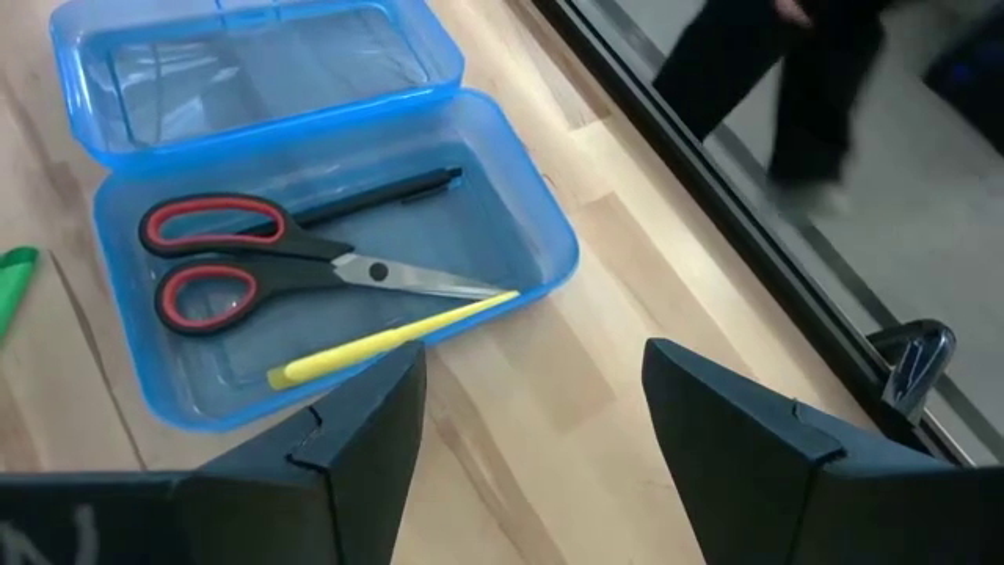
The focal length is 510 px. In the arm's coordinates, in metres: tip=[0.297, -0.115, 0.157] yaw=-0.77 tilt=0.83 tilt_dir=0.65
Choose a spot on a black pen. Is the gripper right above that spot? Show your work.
Black pen: pixel (369, 193)
Spot straight below the gripper: (464, 461)
Gap right in the image: about -0.062 m
Gap up in the image: about 0.145 m
Image right, in the arm's axes = (cos(yaw), sin(yaw)) = (cos(-0.77), sin(-0.77)) = (0.718, -0.696)
Image up, in the arm's axes = (-sin(yaw), cos(yaw)) = (0.696, 0.718)
Move = gap right * image right + gap up * image up = -0.062 * (0.718, -0.696) + 0.145 * (0.696, 0.718) = (0.056, 0.147) m
New position = tip + move = (0.297, -0.115) + (0.056, 0.147) = (0.353, 0.032) m
Distance to move = sqrt(0.056^2 + 0.147^2) = 0.157 m
Lined up (within 0.02 m)? 0.157 >= 0.02, so no
